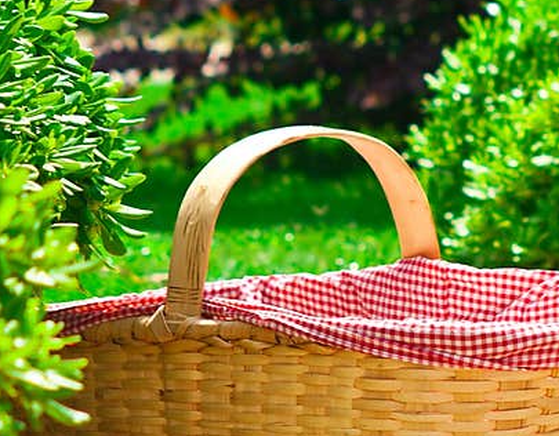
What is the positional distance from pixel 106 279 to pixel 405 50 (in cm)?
400

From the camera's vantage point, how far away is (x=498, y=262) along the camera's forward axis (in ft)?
22.4

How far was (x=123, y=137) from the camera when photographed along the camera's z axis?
4.27 metres

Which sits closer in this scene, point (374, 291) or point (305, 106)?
point (374, 291)

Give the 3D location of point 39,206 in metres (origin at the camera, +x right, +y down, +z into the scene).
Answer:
(-0.46, -0.02, 3.38)

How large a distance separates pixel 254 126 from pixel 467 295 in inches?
253

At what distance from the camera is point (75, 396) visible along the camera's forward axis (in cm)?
416

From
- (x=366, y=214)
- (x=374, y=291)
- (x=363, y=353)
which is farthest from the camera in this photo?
(x=366, y=214)

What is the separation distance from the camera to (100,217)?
4.17 m

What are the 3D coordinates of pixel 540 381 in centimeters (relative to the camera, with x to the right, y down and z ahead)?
(58, 36, 390)

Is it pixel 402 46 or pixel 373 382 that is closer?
pixel 373 382

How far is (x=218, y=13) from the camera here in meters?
10.9

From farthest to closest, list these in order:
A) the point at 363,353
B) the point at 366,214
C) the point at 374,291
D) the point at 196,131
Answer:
the point at 196,131 → the point at 366,214 → the point at 374,291 → the point at 363,353

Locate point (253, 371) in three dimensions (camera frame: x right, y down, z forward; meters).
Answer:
(-0.06, 0.35, 3.93)

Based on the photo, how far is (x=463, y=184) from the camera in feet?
23.8

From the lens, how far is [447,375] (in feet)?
12.6

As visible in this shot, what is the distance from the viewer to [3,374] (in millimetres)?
2894

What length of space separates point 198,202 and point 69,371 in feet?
3.54

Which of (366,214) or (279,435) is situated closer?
(279,435)

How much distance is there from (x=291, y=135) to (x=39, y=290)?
107cm

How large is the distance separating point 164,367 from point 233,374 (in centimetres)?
18

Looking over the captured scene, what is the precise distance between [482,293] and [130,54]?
6.17 metres

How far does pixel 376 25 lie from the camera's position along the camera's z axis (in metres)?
10.9
